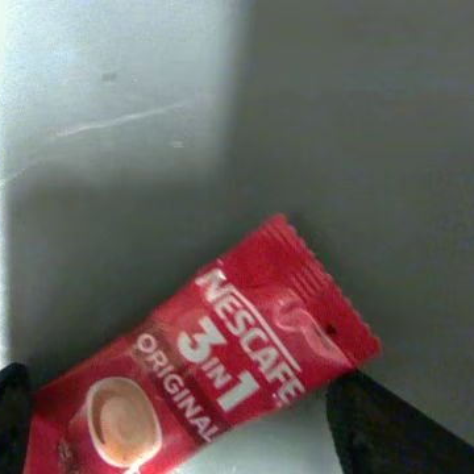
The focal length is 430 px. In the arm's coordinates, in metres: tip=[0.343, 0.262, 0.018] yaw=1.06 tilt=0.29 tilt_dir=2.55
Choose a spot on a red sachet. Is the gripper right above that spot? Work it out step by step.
Red sachet: pixel (257, 333)
Spot straight below the gripper: (172, 389)
Gap right in the image ≈ 0.016 m
Gap up in the image ≈ 0.016 m
Image right, in the arm's axes = (cos(yaw), sin(yaw)) = (cos(1.06), sin(1.06)) = (0.489, 0.872)
Image up, in the arm's axes = (-sin(yaw), cos(yaw)) = (-0.872, 0.489)
Move = gap right · image right + gap up · image up = 0.016 · (0.489, 0.872) + 0.016 · (-0.872, 0.489) = (-0.006, 0.022) m
Target = tip + move = (0.343, 0.262) + (-0.006, 0.022) = (0.337, 0.284) m
Length of the move = √((-0.006)² + 0.022²) = 0.023 m
Lined up (within 0.02 m)? 0.023 ≥ 0.02, so no
